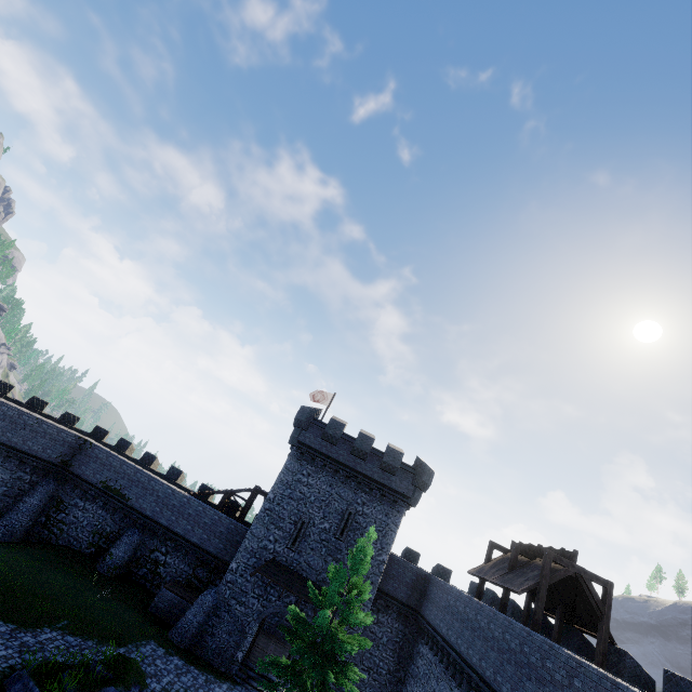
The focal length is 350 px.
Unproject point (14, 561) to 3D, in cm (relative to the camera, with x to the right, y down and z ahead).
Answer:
(-2037, 1326, 2127)

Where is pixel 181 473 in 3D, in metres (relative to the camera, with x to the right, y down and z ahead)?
(-15.79, 12.16, 33.12)

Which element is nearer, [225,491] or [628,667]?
[628,667]

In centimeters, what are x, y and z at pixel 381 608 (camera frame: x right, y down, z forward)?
(263, 1966, 2594)

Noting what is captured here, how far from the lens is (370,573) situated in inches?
958

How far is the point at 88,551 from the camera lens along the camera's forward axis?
2680 centimetres

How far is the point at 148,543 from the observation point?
27.3 metres

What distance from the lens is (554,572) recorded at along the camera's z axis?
16.0 metres

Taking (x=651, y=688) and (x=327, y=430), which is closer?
(x=651, y=688)

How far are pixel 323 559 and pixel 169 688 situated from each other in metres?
10.4

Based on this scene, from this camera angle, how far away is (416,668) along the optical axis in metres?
22.7

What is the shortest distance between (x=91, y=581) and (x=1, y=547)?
610cm

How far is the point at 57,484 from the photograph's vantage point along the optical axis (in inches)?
1128

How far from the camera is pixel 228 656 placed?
21.7 meters

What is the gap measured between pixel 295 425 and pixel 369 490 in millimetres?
7652

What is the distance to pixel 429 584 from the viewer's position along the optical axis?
83.7 ft

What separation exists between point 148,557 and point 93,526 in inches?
207

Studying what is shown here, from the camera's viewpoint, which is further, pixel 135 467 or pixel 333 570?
pixel 135 467

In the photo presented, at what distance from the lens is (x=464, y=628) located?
1839cm

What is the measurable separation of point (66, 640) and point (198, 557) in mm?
10694

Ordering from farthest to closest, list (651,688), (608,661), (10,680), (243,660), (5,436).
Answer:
(5,436)
(243,660)
(608,661)
(651,688)
(10,680)

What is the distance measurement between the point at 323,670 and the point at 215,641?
1130 centimetres

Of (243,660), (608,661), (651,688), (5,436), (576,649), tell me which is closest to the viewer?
(651,688)
